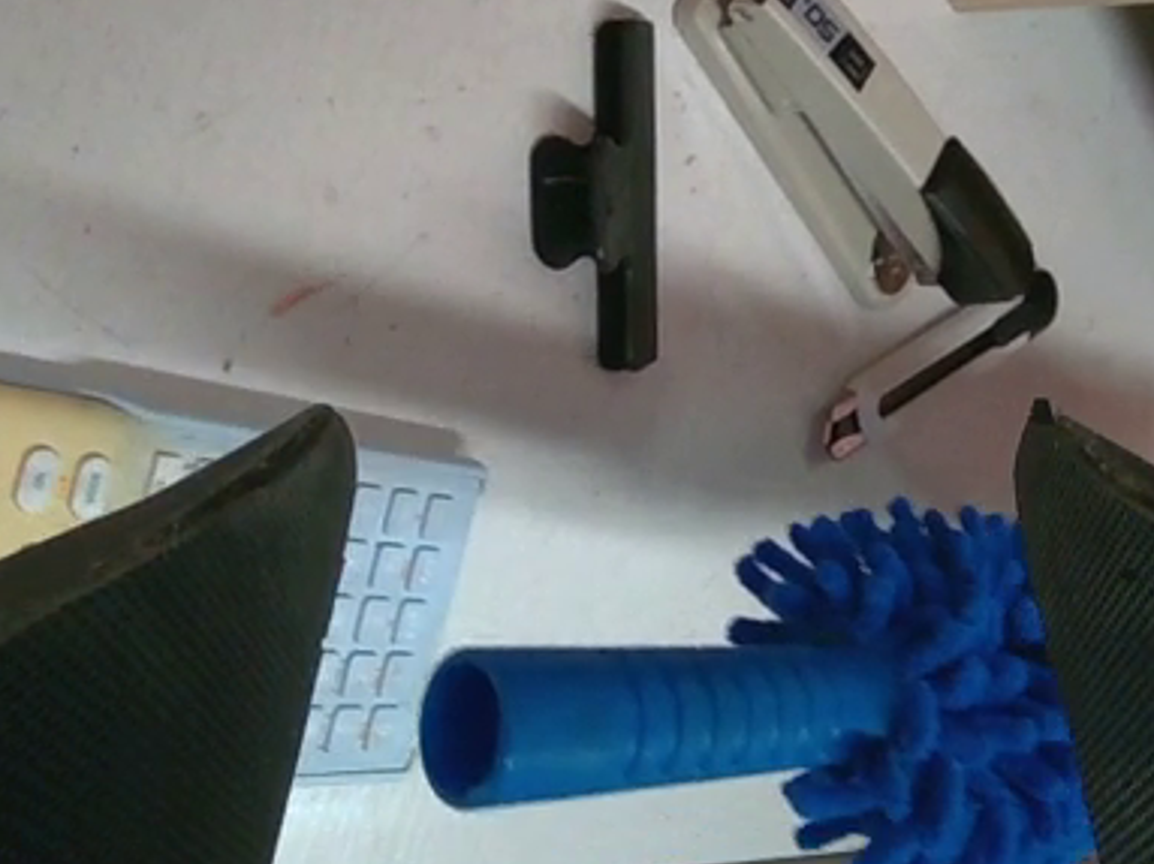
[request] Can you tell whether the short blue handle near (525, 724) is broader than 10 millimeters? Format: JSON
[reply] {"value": true}
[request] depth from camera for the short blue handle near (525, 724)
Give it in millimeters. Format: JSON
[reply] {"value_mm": 181}
